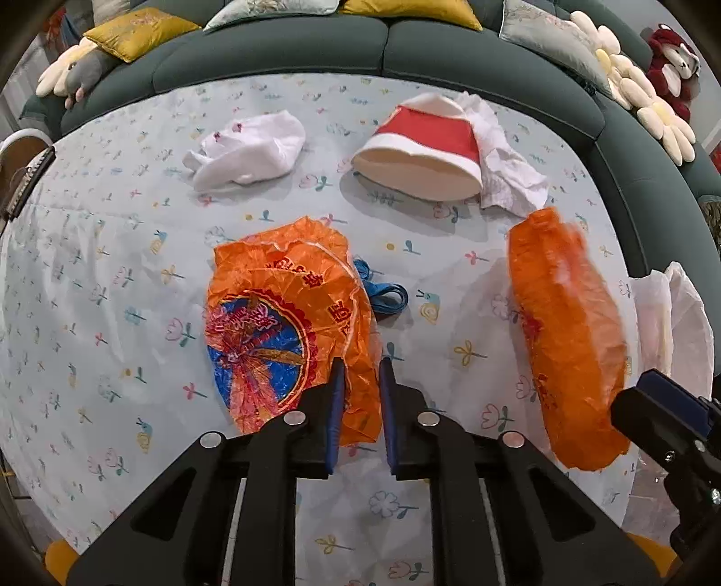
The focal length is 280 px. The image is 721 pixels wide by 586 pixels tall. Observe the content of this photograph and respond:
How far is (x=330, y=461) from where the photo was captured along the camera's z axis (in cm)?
6.4

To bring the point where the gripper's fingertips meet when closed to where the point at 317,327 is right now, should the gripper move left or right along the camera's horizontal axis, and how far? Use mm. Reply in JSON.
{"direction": "left", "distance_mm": 19}

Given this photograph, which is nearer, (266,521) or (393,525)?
(266,521)

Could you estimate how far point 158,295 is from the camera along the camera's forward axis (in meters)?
0.15

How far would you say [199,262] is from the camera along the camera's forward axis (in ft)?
0.53

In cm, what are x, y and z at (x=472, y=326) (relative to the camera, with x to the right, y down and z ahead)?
(6.6, 2.0, 15.4)

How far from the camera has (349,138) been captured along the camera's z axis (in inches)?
8.22

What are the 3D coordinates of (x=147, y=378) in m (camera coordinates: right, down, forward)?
(-0.134, 0.054, 0.129)

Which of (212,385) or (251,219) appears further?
(251,219)

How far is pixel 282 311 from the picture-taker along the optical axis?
0.12 metres

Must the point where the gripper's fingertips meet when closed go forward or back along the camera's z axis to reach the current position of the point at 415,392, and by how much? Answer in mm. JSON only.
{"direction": "back", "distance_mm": 39}

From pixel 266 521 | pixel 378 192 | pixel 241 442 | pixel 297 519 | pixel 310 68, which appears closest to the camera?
pixel 266 521

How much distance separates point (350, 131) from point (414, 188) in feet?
0.30

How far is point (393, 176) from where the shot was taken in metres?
0.18

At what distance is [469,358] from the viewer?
0.15 metres

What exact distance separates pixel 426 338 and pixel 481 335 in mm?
35

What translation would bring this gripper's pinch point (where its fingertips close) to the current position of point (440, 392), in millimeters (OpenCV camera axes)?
(43, 20, 9)

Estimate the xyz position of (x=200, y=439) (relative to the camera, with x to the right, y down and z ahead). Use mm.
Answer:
(-47, 43, 62)

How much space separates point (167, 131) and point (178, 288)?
0.21 meters

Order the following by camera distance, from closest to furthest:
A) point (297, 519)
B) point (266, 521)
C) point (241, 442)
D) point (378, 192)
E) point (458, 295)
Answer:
point (266, 521) < point (241, 442) < point (297, 519) < point (458, 295) < point (378, 192)

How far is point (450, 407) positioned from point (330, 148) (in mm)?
204

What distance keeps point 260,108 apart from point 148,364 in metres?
0.26

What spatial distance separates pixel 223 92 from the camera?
0.24m

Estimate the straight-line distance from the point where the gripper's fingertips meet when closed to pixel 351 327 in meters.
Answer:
0.02

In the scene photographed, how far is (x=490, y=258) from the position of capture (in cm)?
17.2

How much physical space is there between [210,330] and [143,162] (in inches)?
8.79

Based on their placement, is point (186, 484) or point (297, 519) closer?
point (186, 484)
